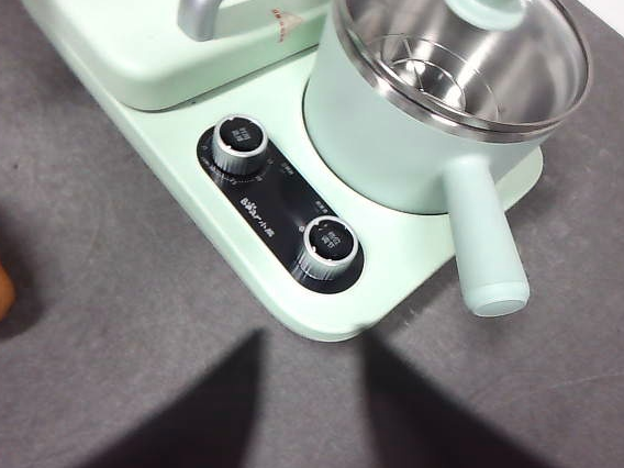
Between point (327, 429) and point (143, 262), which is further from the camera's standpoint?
point (143, 262)

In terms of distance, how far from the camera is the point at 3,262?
1.010 ft

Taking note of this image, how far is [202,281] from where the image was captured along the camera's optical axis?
33.3cm

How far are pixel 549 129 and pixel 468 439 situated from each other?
0.248 metres

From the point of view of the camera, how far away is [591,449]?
34.3 cm

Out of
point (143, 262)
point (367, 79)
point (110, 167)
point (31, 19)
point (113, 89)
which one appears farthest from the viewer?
point (31, 19)

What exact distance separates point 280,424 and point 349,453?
4.6 cm

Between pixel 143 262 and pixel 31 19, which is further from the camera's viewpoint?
pixel 31 19

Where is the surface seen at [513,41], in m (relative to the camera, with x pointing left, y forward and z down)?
(-0.134, 0.330, -0.128)

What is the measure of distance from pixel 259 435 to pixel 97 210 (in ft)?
0.602

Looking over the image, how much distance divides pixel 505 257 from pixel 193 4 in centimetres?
22.8

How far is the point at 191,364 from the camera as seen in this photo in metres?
0.307

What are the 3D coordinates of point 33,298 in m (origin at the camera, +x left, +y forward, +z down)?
(0.169, 0.302, 0.039)

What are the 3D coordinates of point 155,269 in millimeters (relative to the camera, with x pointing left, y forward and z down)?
(104, 329, 24)

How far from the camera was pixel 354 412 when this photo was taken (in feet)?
1.040

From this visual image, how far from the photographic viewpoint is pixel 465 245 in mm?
260

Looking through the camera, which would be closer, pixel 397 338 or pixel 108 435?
pixel 108 435

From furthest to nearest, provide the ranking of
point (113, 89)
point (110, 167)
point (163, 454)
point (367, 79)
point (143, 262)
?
point (110, 167) > point (143, 262) > point (113, 89) > point (367, 79) > point (163, 454)

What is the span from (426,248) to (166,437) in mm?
264

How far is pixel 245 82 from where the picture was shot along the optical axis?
348 mm

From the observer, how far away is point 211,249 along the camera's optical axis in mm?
346

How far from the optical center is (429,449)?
72 millimetres

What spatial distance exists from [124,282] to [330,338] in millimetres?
138
